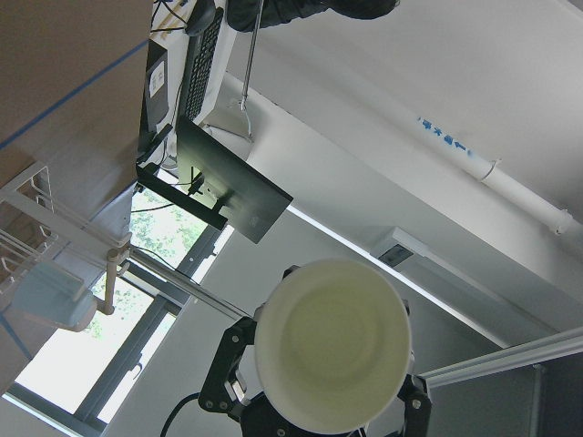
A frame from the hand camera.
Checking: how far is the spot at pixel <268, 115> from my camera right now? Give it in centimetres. 240 cm.
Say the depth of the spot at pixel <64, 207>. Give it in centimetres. 75 cm.
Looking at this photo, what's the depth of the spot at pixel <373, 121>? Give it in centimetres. 247 cm.
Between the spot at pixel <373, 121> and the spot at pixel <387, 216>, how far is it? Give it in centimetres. 58 cm.
